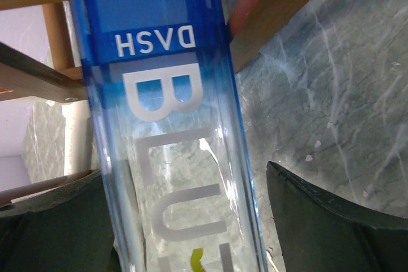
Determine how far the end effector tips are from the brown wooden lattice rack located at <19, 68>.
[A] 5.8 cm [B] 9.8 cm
B
